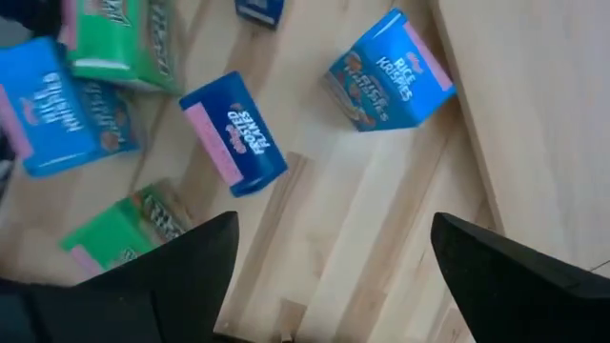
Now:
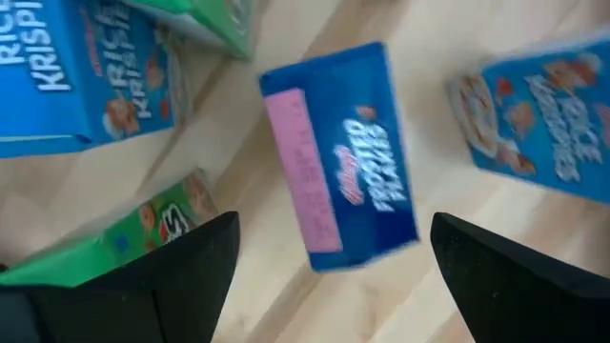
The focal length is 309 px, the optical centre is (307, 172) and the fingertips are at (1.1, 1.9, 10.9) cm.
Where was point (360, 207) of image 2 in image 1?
[245, 154]
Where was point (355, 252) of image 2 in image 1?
[250, 179]
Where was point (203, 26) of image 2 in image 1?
[145, 82]
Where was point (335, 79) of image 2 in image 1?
[216, 93]
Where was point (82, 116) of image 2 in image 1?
[91, 141]
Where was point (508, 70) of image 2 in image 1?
[339, 66]
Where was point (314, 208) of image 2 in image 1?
[223, 161]
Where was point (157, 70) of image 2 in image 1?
[122, 113]
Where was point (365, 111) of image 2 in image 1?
[235, 105]
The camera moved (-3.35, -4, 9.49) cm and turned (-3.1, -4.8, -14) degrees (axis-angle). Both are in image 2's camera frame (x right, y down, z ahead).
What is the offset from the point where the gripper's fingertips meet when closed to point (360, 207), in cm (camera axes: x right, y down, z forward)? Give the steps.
Match in image 1: (245, 154)
Lens distortion: small
Without the rotation = (245, 154) rotated by (3.1, 4.8, 14) degrees = (279, 126)
Disparity in x = 279 − 360 = -81 px
Pixels from centre = 279 − 307 = -28 px
Depth = (focal length × move right − pixels from centre × move ahead) ÷ disparity = (309 × (-3.35) − (-28) × 9.49) ÷ (-81) = (-1035.15 − (-265.72)) ÷ (-81) = -769.43 ÷ (-81) = 9.5 cm
Right of the camera = (x − centre x) × depth ÷ focal length = (360 − 307) × 9.5 ÷ 309 = 1.6 cm
Down from the camera = (y − centre y) × depth ÷ focal length = (207 − 172) × 9.5 ÷ 309 = 1.1 cm
From the fingertips = (right, down, depth) − fingertips = (1.6, 1.1, 9.5) − (1.1, 1.9, 10.9) = (0.5, -0.8, -1.4) cm
Is that point where the fingertips would close? maybe
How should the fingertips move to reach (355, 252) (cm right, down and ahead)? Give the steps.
Match in image 1: (250, 179)
Lens distortion: small
Without the rotation = (250, 179) rotated by (3.1, 4.8, 14) degrees = (278, 152)
Disparity in y = 152 − 252 = -100 px
Pixels from centre = 152 − 172 = -20 px
Depth = (focal length × move down − pixels from centre × move ahead) ÷ disparity = (309 × (-4) − (-20) × 9.49) ÷ (-100) = (-1236 − (-189.8)) ÷ (-100) = -1046.2 ÷ (-100) = 10.5 cm
Right of the camera = (x − centre x) × depth ÷ focal length = (355 − 307) × 10.5 ÷ 309 = 1.6 cm
Down from the camera = (y − centre y) × depth ÷ focal length = (252 − 172) × 10.5 ÷ 309 = 2.7 cm
From the fingertips = (right, down, depth) − fingertips = (1.6, 2.7, 10.5) − (1.1, 1.9, 10.9) = (0.5, 0.8, -0.4) cm
Is that point where the fingertips would close? yes
